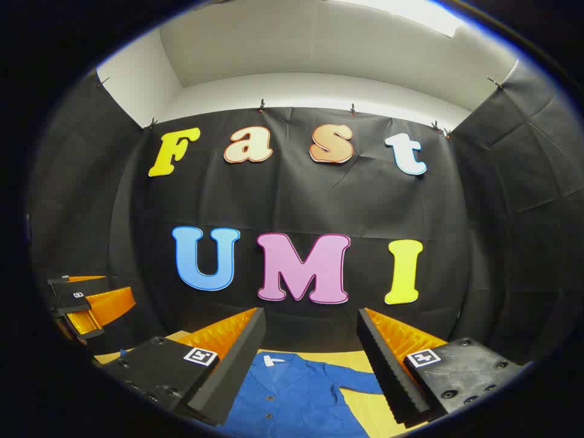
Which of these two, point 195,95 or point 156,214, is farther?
point 195,95

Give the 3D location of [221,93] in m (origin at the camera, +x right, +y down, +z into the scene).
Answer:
(-0.535, -1.021, 1.045)

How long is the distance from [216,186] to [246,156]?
207 millimetres

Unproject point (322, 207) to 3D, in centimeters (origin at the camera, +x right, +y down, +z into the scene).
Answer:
(12.2, -5.1, 76.8)

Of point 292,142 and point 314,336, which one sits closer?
point 314,336

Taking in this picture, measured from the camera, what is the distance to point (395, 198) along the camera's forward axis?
0.77 meters

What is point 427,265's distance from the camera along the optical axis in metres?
0.68

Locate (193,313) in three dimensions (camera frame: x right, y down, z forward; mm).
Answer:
(-484, 498, 730)

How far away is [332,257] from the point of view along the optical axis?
0.72m

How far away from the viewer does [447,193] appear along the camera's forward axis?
752 millimetres

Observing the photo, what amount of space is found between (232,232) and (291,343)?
23.85 inches

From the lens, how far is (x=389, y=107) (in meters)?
1.01

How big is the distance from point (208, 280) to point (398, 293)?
0.81 metres

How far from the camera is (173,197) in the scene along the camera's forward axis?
783 mm

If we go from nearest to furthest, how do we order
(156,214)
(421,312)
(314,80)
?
(421,312)
(156,214)
(314,80)

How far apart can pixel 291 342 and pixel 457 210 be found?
3.552ft

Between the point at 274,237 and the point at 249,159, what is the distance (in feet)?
1.37

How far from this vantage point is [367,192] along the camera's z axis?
2.552ft

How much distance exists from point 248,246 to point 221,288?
0.25 meters

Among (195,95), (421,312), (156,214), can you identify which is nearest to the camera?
(421,312)

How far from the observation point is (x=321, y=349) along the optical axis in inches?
26.45

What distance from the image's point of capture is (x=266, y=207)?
30.99 inches

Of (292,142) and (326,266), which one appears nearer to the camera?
(326,266)
